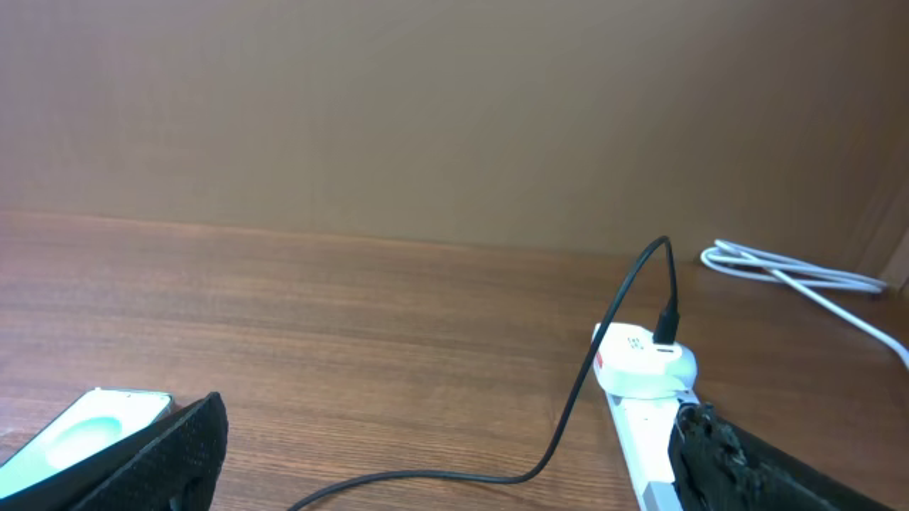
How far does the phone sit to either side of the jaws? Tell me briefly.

9.5 inches left, roughly.

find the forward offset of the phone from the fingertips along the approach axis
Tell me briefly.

It's 6.7 inches.

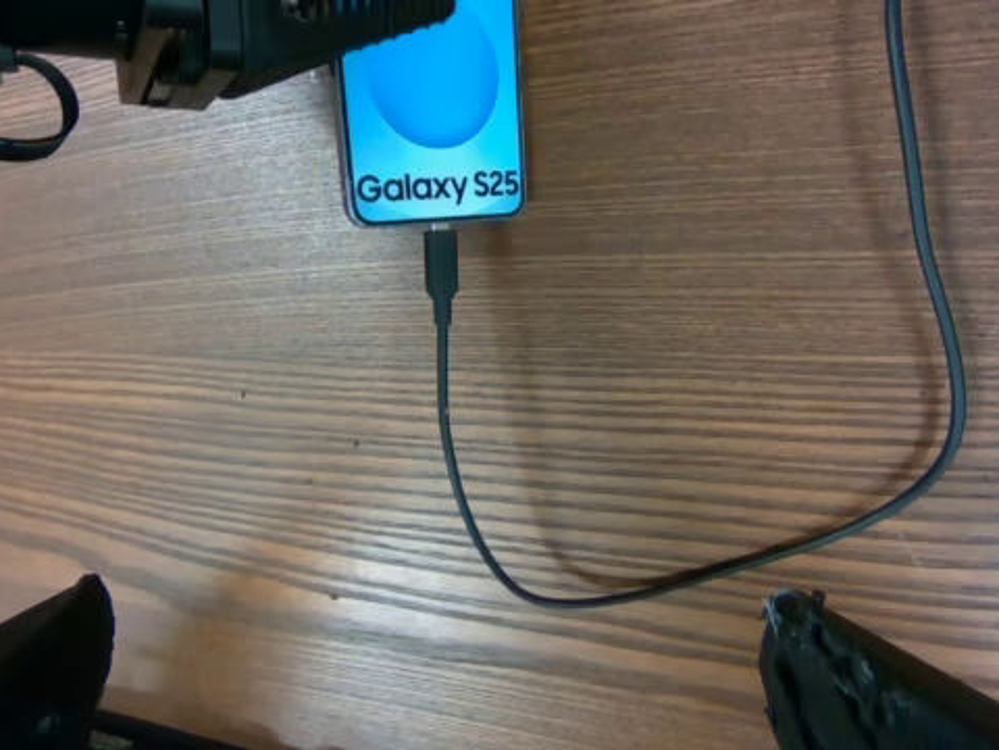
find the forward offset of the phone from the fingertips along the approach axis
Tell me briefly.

It's 6.8 inches.

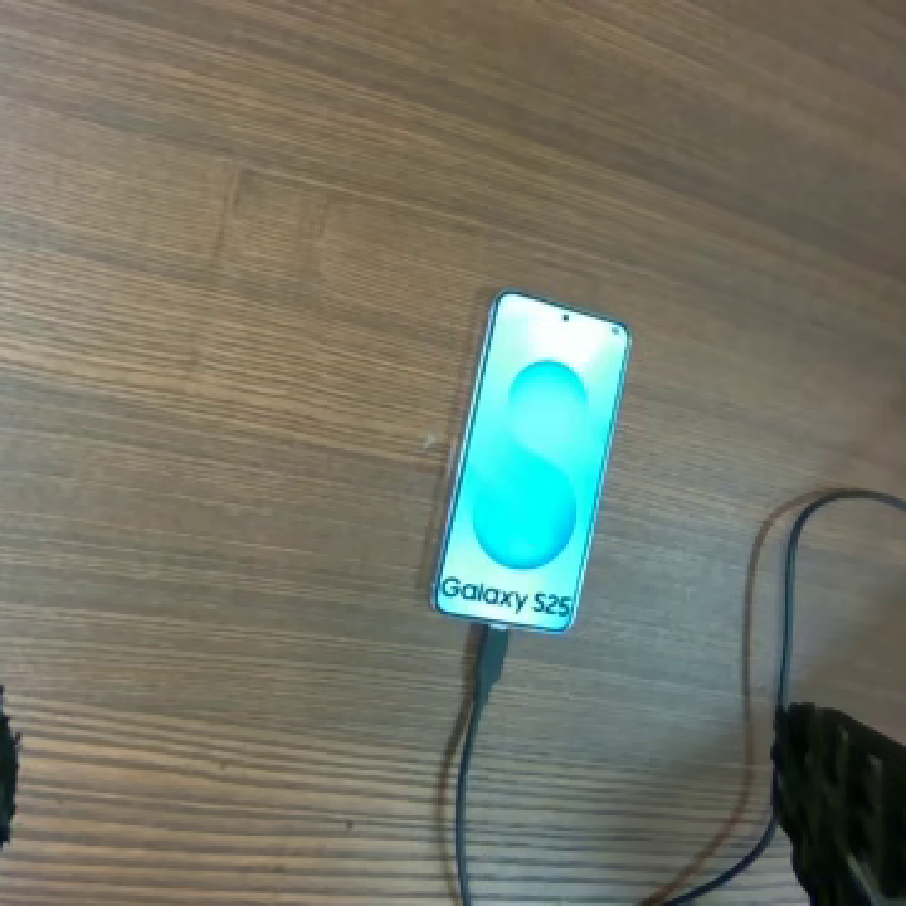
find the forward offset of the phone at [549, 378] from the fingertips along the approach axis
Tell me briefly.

It's 10.9 inches.

